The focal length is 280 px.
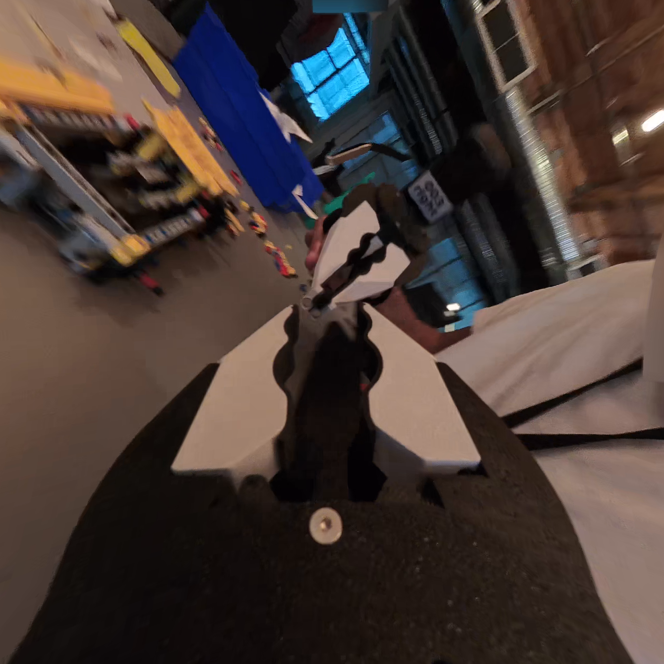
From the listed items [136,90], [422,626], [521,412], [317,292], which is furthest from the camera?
[136,90]

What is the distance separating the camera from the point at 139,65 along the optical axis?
1.135ft

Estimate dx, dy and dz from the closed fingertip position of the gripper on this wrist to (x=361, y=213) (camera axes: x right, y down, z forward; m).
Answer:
(0.023, -0.078, 0.066)

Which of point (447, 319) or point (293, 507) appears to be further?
point (447, 319)

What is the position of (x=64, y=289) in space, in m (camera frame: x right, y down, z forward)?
(-0.138, -0.022, 0.144)

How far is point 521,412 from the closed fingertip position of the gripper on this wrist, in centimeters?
23.5

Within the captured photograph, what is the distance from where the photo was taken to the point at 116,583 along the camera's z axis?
0.045m

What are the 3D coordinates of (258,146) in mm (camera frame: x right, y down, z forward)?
(-129, -326, 488)

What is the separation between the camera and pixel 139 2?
1.551ft

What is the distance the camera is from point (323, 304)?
0.152 meters

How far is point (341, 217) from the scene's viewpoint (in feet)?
0.669

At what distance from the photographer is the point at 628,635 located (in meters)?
0.143

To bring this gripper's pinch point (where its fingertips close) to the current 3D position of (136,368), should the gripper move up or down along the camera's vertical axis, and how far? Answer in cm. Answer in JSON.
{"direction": "down", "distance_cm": 3.5}

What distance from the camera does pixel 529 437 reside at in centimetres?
23.1

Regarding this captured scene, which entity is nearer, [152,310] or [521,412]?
[152,310]

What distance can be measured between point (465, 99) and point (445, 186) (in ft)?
17.971

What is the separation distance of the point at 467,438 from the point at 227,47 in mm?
636

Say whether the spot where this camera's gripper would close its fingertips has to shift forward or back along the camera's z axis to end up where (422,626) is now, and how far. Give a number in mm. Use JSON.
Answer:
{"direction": "back", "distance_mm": 113}

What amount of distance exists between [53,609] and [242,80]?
0.620 m

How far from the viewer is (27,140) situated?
120 mm

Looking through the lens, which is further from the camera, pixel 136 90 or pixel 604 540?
pixel 136 90

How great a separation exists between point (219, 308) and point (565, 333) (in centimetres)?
36.3

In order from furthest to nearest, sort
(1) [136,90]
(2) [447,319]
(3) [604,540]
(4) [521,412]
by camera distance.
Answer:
(2) [447,319], (1) [136,90], (4) [521,412], (3) [604,540]

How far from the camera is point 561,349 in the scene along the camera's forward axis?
0.977 ft

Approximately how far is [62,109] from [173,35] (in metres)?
0.650

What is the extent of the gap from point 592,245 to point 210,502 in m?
4.984

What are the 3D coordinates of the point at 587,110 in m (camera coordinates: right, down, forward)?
(2.709, -2.349, 2.955)
